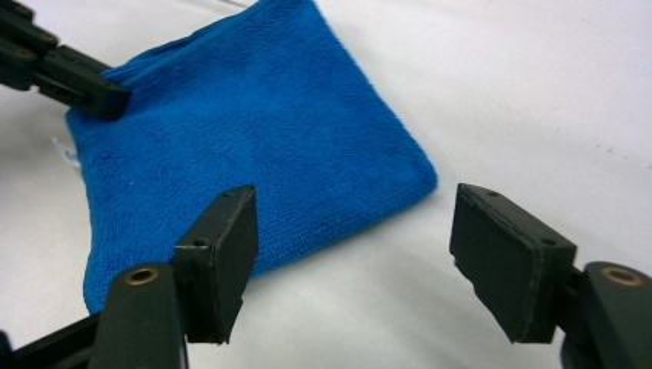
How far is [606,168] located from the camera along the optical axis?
0.147 m

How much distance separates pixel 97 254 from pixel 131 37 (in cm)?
21.1

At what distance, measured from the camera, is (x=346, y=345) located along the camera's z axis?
5.01 inches

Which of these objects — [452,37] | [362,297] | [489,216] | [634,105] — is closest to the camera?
[489,216]

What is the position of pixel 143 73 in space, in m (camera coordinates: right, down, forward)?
(-0.107, -0.066, 0.196)

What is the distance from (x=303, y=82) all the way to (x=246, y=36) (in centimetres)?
4.7

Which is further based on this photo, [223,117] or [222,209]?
[223,117]

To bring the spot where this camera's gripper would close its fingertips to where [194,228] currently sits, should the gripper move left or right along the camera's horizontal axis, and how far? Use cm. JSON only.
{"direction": "left", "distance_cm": 3.8}

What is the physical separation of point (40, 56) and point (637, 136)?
295mm

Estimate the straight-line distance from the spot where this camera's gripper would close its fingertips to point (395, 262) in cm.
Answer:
4.4

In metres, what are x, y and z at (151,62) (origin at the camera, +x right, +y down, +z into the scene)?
(-0.105, -0.074, 0.200)

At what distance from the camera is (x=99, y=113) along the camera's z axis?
188mm

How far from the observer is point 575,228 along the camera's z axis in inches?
5.33

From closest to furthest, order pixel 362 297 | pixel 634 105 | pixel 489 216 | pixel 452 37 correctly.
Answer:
pixel 489 216, pixel 362 297, pixel 634 105, pixel 452 37

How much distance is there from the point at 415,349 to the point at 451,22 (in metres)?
0.199

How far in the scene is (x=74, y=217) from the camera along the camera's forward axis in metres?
0.187

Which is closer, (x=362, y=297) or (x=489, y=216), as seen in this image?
(x=489, y=216)

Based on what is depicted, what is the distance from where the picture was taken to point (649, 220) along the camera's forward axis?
13.2 cm

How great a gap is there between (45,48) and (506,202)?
0.736 ft

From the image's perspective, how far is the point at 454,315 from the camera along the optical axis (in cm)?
12.6

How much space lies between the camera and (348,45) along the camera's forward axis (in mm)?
224

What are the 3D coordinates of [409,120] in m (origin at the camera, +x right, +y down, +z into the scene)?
(0.046, -0.034, 0.180)

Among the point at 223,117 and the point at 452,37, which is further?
the point at 452,37

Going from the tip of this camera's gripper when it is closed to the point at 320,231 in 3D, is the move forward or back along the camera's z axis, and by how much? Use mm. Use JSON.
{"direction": "forward", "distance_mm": 29}

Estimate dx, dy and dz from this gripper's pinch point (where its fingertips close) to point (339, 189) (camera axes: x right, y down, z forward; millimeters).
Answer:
(-3, -4, 38)

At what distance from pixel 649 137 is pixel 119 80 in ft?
0.897

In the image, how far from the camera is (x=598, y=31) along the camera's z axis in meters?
0.190
